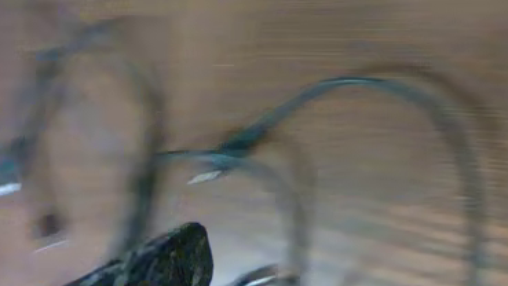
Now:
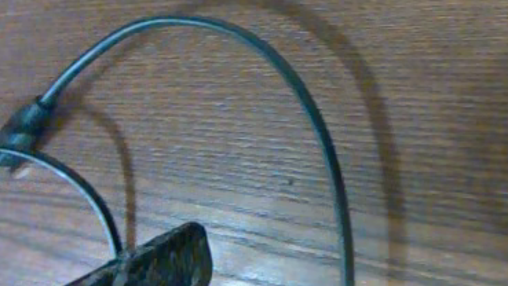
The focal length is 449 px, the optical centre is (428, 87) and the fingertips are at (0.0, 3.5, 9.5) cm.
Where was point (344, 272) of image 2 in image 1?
[469, 266]
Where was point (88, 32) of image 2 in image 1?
[288, 84]
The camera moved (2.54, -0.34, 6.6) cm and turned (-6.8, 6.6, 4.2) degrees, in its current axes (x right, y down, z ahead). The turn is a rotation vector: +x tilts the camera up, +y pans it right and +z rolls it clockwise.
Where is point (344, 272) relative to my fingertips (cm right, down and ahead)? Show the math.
Match in image 1: (469, 266)
Lens distortion: small
Without the rotation = (469, 266) rotated by (6.8, -6.6, -4.2) degrees = (427, 205)
Parallax in x = 427 - 344 = 83 px
Pixels from centre = 427 - 428 = -1 px
Depth = (focal length × move right - pixels from centre × move ahead) / parallax = (449 × 2.54 - (-1) × 6.6) / 83 = (1140.46 - (-6.6)) / 83 = 1147.06 / 83 = 13.8 cm
Right of the camera = (x - centre x) × depth / focal length = (344 - 428) × 13.8 / 449 = -2.6 cm
Down from the camera = (y - centre y) × depth / focal length = (272 - 87) × 13.8 / 449 = 5.7 cm
From the fingertips = (right, down, depth) - fingertips = (-2.6, 5.7, 13.8) - (0.0, 3.5, 9.5) = (-2.6, 2.2, 4.3) cm
Between the fingers? no
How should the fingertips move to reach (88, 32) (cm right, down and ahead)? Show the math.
Match in image 1: (288, 84)
Lens distortion: small
Without the rotation = (288, 84) rotated by (6.8, -6.6, -4.2) degrees = (226, 42)
Parallax in x = 226 - 88 = 138 px
Pixels from centre = 226 - 428 = -202 px
Depth = (focal length × move right - pixels from centre × move ahead) / parallax = (449 × 2.54 - (-202) × 6.6) / 138 = (1140.46 - (-1333.2)) / 138 = 2473.66 / 138 = 17.9 cm
Right of the camera = (x - centre x) × depth / focal length = (88 - 428) × 17.9 / 449 = -13.6 cm
Down from the camera = (y - centre y) × depth / focal length = (32 - 87) × 17.9 / 449 = -2.2 cm
From the fingertips = (right, down, depth) - fingertips = (-13.6, -2.2, 17.9) - (0.0, 3.5, 9.5) = (-13.6, -5.7, 8.4) cm
Between the fingers? no
